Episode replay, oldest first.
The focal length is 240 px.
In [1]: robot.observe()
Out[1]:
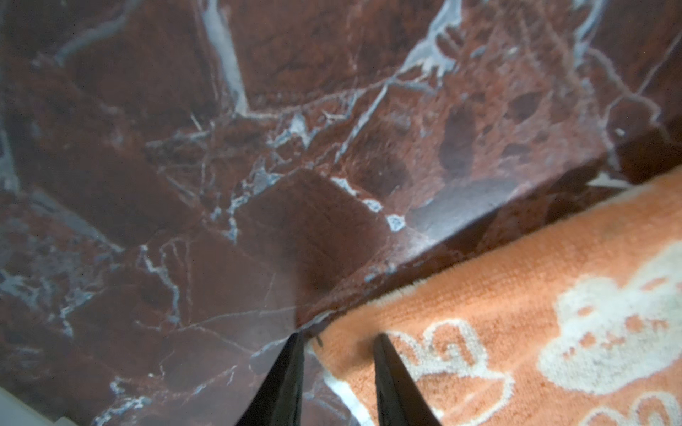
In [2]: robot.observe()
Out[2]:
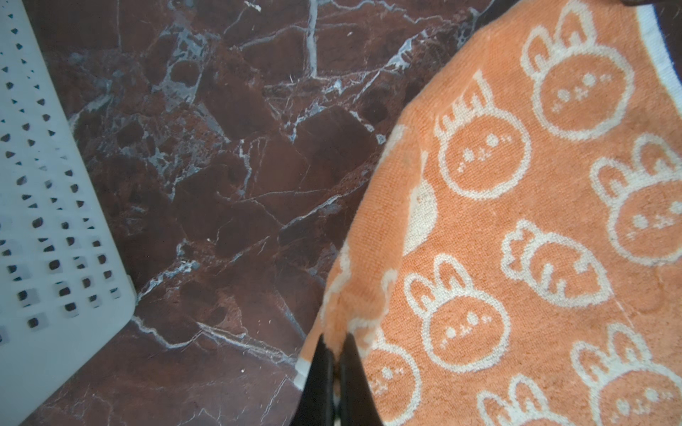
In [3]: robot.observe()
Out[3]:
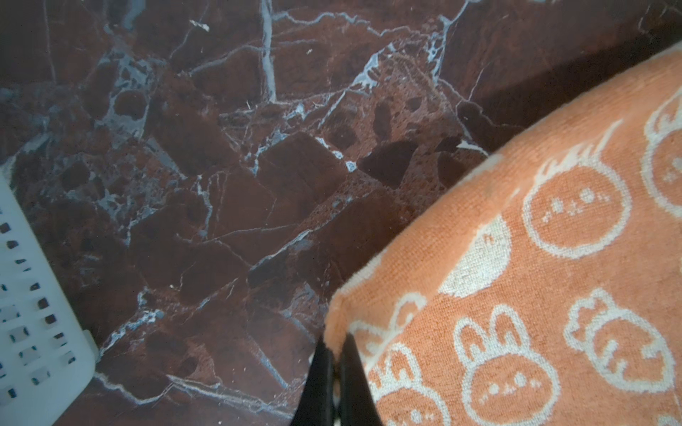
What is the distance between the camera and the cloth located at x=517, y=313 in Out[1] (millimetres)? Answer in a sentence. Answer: The cloth located at x=517, y=313 in Out[1] sits about 81 mm away.
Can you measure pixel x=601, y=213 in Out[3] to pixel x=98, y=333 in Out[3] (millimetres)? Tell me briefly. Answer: Around 293 mm.
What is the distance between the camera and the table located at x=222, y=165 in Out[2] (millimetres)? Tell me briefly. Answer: Close to 156 mm.
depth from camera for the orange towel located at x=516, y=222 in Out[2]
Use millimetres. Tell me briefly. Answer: 135 mm from the camera.
